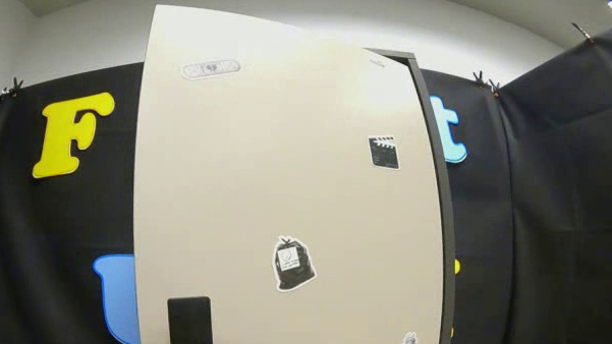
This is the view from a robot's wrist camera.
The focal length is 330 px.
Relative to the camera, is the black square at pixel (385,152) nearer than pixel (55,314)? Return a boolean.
True
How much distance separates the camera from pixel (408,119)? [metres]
Pixel (408,119) sits about 0.403 metres away.
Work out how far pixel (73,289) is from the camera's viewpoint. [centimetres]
Looks like 63.6 centimetres.
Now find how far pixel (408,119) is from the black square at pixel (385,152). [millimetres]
About 82 millimetres, straight-line.
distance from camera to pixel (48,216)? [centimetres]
69.3 centimetres.
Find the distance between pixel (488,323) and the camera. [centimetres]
87.1 centimetres, roughly.
